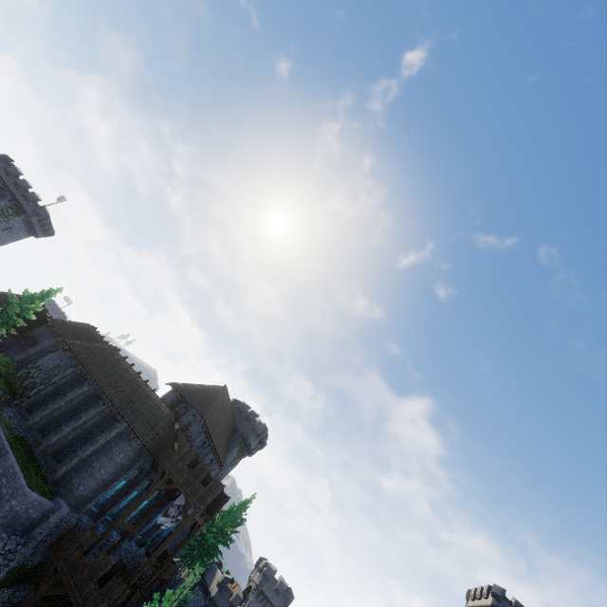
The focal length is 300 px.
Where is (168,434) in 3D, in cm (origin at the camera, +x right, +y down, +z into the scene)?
(-1277, 1242, 2869)

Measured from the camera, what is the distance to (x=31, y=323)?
36.9 meters

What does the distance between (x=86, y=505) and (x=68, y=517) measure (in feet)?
4.05

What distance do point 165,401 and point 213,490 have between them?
16.3 m

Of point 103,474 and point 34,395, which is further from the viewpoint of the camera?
point 34,395

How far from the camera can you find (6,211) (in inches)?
2044

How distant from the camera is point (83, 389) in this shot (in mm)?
27781

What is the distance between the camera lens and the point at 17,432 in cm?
2266

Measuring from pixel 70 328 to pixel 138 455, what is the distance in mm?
21615

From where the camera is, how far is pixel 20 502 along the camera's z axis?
18016 mm

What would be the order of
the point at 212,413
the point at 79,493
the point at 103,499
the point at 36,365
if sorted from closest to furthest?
the point at 79,493, the point at 103,499, the point at 36,365, the point at 212,413

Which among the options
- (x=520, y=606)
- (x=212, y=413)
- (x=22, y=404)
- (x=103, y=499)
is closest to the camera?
(x=103, y=499)

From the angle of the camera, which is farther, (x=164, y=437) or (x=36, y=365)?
(x=36, y=365)

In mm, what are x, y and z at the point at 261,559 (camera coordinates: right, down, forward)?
(-7944, 48110, 57125)

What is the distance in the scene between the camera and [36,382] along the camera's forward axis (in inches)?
1125

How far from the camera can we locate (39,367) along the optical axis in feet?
97.8

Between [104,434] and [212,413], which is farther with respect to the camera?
[212,413]

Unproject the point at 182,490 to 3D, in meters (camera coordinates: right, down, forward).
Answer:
(-9.62, 14.90, 24.14)

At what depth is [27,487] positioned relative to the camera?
18672 millimetres

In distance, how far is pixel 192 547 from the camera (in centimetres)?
3903

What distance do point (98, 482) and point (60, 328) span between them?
22.1m

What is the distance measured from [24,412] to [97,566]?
14.2 meters

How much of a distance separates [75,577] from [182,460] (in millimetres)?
8899
